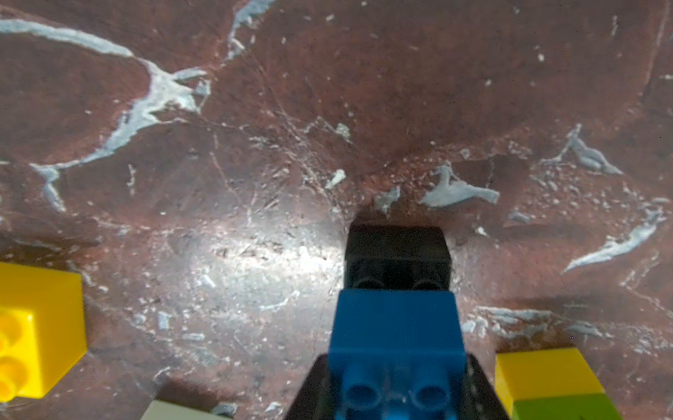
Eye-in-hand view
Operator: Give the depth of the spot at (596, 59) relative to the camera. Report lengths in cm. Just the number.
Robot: 9.2
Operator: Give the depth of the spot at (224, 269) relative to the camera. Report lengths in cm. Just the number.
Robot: 13.6
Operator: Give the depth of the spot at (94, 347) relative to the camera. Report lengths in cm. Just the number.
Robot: 15.5
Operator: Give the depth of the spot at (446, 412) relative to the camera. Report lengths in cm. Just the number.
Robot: 8.8
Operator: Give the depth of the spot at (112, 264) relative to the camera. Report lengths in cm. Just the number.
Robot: 14.0
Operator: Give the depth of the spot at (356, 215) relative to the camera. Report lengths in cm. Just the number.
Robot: 12.2
